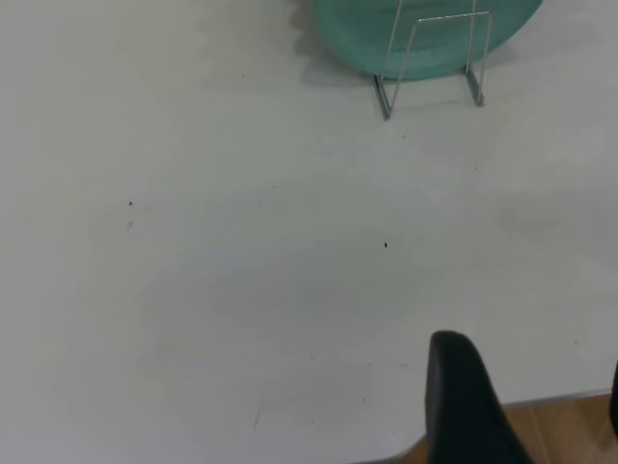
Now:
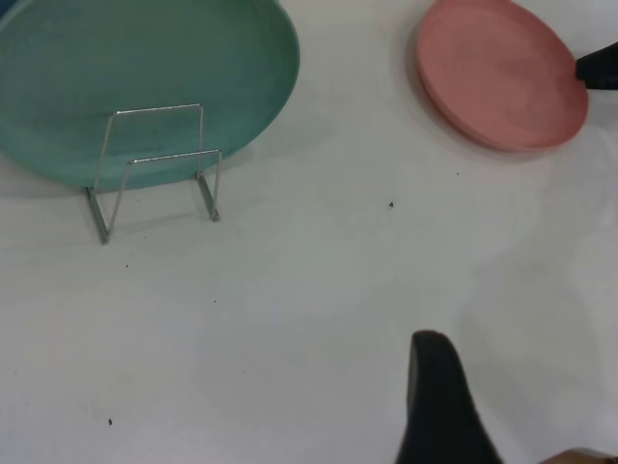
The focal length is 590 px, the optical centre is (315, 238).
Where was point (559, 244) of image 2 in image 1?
out of view
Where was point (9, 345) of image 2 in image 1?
[315, 184]
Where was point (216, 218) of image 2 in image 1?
[481, 104]
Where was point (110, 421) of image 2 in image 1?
[386, 244]
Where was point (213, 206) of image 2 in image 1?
[479, 91]
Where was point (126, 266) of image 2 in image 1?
[403, 137]
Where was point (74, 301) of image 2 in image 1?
[363, 158]
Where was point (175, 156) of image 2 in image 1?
[448, 47]
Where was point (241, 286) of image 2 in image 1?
[501, 158]
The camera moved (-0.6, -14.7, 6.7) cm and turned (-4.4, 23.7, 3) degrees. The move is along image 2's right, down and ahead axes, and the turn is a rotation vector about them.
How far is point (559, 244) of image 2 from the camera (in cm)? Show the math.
Match in image 1: out of view, so can't triangulate
Depth ≈ 56.0 cm
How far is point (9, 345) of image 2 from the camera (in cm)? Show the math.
Match in image 1: (315, 184)
Lens distortion: small
Without the rotation = (315, 184) rotated by (4.4, -23.7, -3) degrees = (50, 137)
Parallax in y = 137 − 345 = -208 px
Pixels from centre = 137 − 238 = -101 px
Depth = (focal length × move down − pixels from centre × move ahead) ÷ parallax = (590 × (-14.7) − (-101) × 6.7) ÷ (-208) = (-8673 − (-676.7)) ÷ (-208) = -7996.3 ÷ (-208) = 38.4 cm
